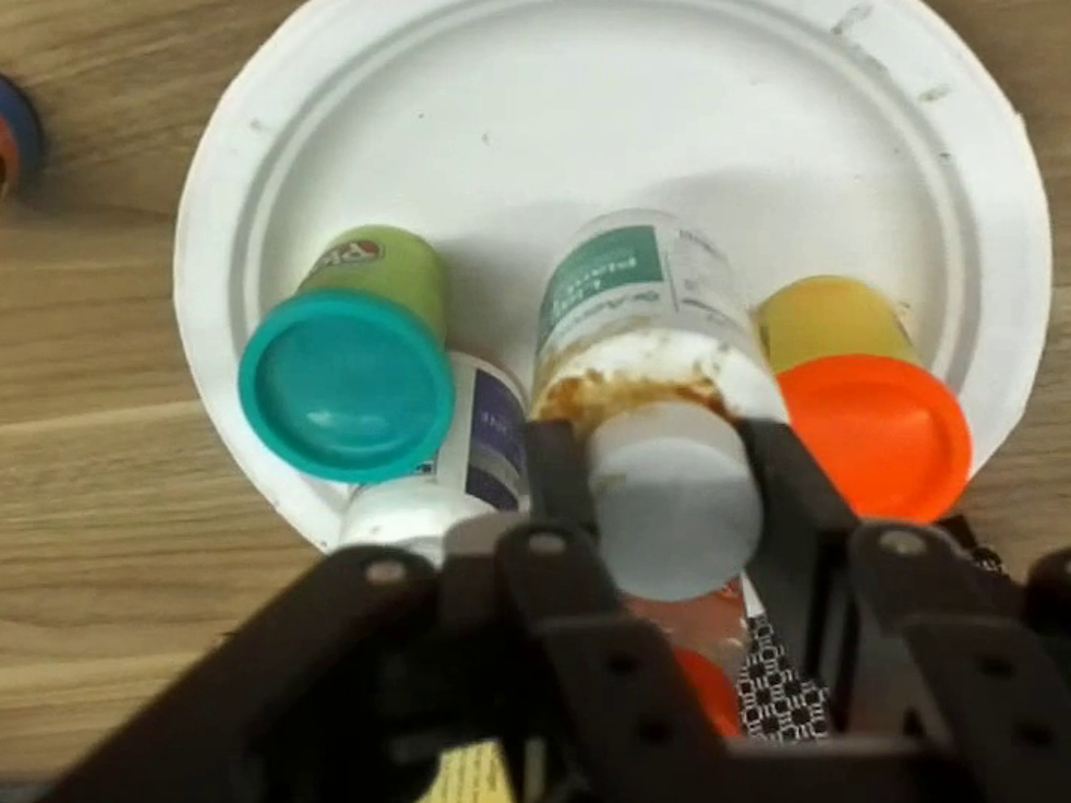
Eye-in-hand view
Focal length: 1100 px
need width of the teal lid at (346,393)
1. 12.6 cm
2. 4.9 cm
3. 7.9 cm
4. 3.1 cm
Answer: 2.
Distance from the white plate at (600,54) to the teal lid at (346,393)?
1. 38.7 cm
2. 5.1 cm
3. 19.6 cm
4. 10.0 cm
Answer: 4.
